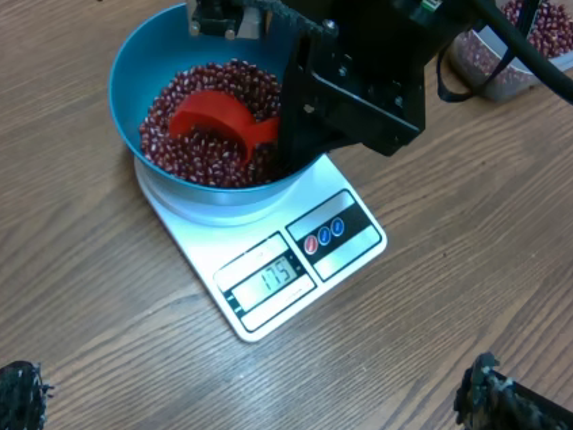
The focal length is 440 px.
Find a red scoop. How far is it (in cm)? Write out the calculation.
Position in the image: (211, 109)
Edge pixels: (179, 107), (270, 141)
Size in pixels = √((270 - 179)² + (141 - 107)²) = 97 px
True size ≈ 7.1 cm
Distance = focal length × true size / size in pixels = 440 × 7.1 / 97 = 32.2 cm
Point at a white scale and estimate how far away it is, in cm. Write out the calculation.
Position in the image: (270, 262)
Edge pixels: (187, 256), (329, 162)
Size in pixels = √((329 - 187)² + (256 - 162)²) = 170 px
True size ≈ 14.8 cm
Distance = focal length × true size / size in pixels = 440 × 14.8 / 170 = 38.3 cm
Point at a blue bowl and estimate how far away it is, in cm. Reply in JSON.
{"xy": [161, 52], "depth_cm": 34.7}
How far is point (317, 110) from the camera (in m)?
0.209
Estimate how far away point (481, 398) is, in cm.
9.1
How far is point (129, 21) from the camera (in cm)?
45.5
